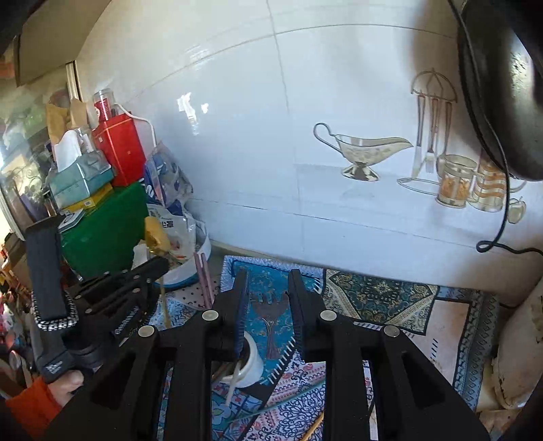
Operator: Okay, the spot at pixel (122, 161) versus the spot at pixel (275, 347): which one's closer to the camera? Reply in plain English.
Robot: Between the spot at pixel (275, 347) and the spot at pixel (122, 161), the nearer to the camera turns out to be the spot at pixel (275, 347).
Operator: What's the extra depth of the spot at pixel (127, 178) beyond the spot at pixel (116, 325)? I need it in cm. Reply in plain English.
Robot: From the camera, the spot at pixel (127, 178) is more distant than the spot at pixel (116, 325) by 35.3 cm.
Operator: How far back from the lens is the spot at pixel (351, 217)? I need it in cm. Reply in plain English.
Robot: From the lens, the spot at pixel (351, 217) is about 31.9 cm away.
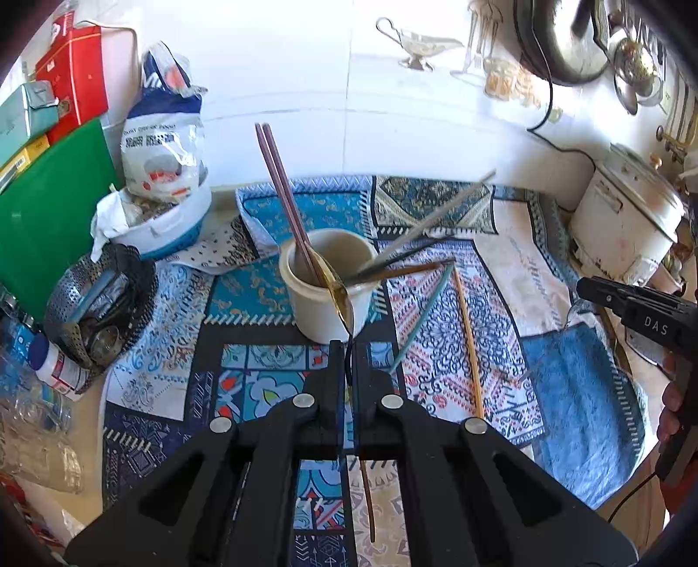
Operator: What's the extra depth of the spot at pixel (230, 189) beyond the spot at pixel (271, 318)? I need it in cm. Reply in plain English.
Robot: From the camera, the spot at pixel (230, 189) is more distant than the spot at pixel (271, 318) by 11.6 cm.
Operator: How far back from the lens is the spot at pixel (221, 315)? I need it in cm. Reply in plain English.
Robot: From the lens, the spot at pixel (221, 315) is about 30.6 cm away.
